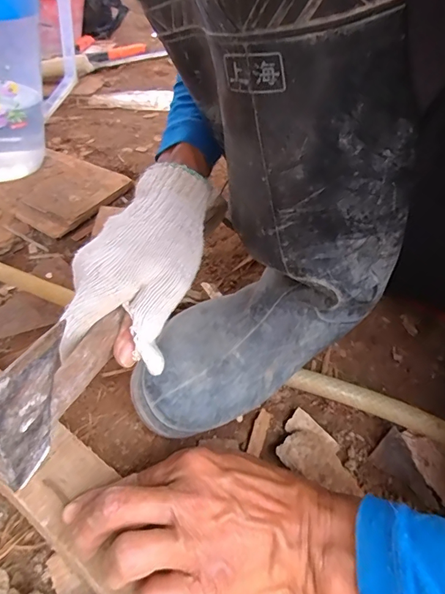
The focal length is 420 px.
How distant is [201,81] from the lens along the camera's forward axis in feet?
0.869

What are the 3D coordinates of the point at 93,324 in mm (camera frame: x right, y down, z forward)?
(-88, 18, 281)

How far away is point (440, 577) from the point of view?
8.80 inches

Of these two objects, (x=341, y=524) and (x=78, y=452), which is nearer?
(x=341, y=524)

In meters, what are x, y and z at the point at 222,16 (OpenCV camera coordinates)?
(0.000, -0.133, 0.184)

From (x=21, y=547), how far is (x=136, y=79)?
0.896 meters

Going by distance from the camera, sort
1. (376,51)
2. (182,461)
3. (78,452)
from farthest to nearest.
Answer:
(78,452), (182,461), (376,51)

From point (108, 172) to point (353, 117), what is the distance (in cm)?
47.7

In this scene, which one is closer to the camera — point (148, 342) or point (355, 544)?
point (355, 544)

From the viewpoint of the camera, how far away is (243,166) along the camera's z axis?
0.814ft

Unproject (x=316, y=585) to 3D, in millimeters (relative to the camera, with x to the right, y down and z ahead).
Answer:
(48, 152, 252)

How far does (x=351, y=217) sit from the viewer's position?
264 mm

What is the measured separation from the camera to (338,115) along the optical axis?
0.674 feet

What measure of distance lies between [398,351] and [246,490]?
263mm

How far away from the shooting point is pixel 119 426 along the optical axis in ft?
1.198

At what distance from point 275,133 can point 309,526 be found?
0.723ft

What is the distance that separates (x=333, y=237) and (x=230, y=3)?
155mm

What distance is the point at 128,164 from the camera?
25.26 inches

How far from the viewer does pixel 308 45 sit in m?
0.178

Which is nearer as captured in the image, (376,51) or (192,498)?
(376,51)

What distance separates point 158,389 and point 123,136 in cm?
52.9

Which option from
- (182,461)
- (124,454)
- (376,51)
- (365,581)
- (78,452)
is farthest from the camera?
(124,454)

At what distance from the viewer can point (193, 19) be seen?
0.713ft
